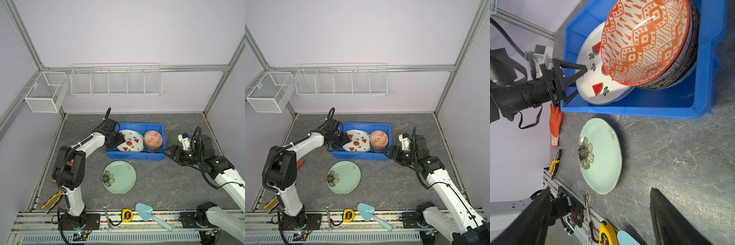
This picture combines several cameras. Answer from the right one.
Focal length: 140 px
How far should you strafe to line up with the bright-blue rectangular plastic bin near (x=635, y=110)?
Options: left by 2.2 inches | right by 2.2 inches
right by 2.2 inches
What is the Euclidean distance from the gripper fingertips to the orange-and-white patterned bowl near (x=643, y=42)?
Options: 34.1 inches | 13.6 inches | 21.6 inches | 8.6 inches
8.6 inches
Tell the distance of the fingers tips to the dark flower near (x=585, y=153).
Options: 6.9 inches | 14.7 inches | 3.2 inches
14.7 inches
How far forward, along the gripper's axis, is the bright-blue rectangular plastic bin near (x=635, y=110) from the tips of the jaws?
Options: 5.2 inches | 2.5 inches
5.2 inches
